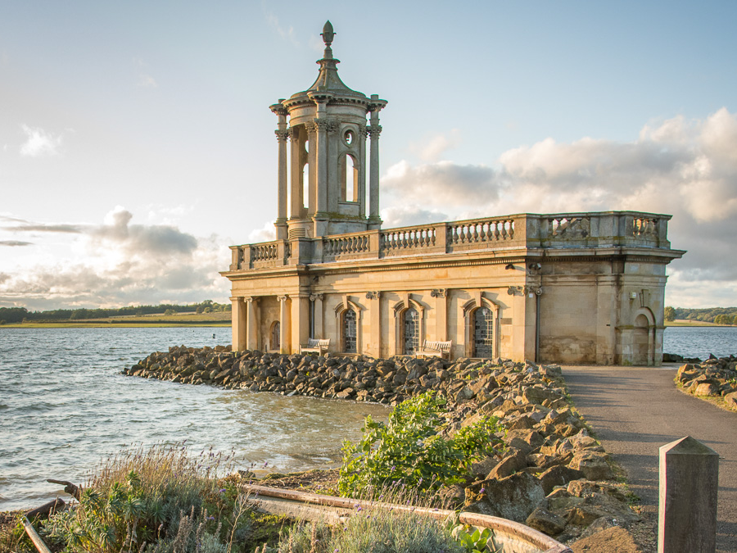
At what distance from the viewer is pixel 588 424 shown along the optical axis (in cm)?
1282

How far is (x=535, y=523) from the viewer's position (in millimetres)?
7193

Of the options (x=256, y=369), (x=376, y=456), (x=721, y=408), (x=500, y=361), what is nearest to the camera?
(x=376, y=456)

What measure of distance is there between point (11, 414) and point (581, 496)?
25007 millimetres

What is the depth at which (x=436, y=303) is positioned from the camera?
27.1m

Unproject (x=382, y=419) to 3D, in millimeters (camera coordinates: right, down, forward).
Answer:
(412, 4179, 21078)

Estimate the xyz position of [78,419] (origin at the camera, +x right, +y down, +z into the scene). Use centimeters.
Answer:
(-1018, 503, 2458)

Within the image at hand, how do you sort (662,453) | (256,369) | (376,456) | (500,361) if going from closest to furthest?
1. (662,453)
2. (376,456)
3. (500,361)
4. (256,369)

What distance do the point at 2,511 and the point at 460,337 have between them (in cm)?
1770

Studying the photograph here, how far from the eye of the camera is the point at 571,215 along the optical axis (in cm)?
2424

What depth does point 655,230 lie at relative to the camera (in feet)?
79.7

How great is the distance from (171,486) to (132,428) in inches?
609

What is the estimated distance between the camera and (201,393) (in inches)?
1186

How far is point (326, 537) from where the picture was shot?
21.2ft

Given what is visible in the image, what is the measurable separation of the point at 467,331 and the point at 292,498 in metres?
18.5

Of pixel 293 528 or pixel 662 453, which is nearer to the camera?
pixel 662 453

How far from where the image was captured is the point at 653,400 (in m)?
16.0

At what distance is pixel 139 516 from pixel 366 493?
2607mm

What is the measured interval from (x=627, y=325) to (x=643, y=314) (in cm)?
82

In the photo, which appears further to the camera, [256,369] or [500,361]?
[256,369]

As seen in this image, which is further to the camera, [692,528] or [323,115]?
[323,115]

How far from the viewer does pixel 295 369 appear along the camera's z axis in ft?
96.3

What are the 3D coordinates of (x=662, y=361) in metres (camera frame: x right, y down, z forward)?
(9.79, 2.85, 24.58)
